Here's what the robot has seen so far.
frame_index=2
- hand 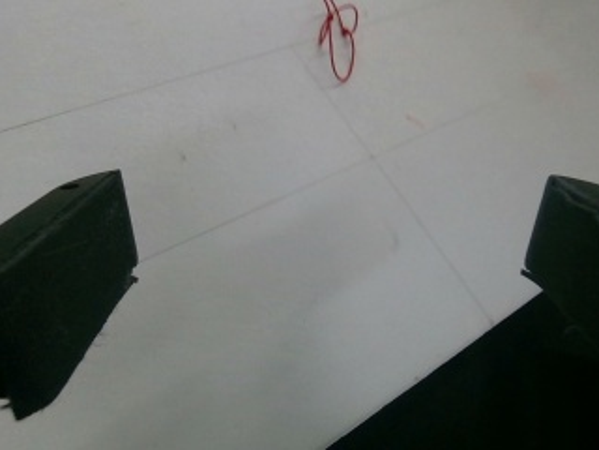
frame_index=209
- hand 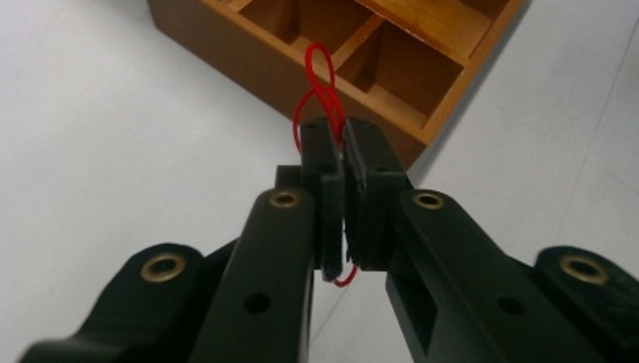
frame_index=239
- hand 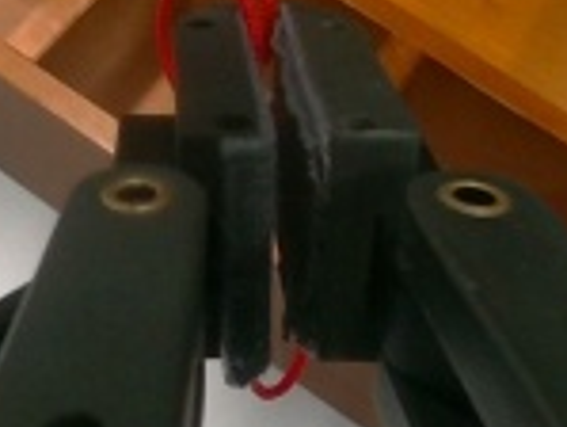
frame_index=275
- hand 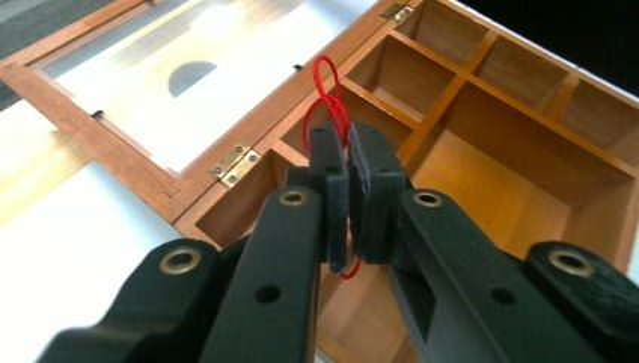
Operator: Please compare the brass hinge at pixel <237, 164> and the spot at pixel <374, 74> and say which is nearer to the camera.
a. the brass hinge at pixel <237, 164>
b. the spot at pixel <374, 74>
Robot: a. the brass hinge at pixel <237, 164>
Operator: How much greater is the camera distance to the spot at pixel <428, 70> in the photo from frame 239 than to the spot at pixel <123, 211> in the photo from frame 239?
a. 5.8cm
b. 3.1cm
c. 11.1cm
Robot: c. 11.1cm
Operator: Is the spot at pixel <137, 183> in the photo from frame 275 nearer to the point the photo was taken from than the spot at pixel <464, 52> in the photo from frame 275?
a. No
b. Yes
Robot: b. Yes
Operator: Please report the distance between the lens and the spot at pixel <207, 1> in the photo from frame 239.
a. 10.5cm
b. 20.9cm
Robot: b. 20.9cm
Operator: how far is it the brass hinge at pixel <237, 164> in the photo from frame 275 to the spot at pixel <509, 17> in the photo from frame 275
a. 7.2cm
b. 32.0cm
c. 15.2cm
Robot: b. 32.0cm
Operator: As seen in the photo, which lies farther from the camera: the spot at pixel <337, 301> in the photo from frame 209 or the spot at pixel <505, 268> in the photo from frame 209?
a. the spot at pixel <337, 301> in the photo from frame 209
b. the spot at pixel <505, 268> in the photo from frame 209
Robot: a. the spot at pixel <337, 301> in the photo from frame 209
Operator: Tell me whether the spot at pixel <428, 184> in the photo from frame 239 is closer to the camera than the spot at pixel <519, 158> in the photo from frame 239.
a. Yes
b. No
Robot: a. Yes
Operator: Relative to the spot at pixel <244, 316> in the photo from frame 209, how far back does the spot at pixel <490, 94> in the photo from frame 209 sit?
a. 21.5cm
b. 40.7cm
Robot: a. 21.5cm
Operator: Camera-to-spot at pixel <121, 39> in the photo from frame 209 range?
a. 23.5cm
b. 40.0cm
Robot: a. 23.5cm
